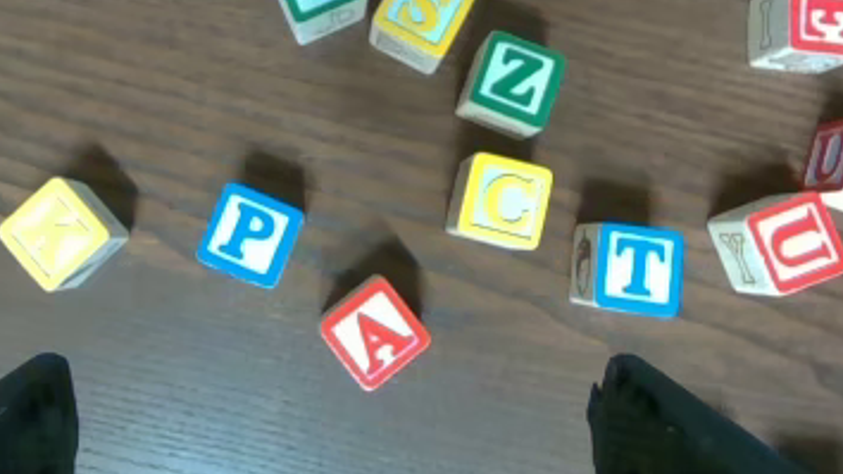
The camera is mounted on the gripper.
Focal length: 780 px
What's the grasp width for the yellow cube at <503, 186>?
approx. 3.3 centimetres

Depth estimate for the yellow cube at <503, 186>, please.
approx. 28.0 centimetres

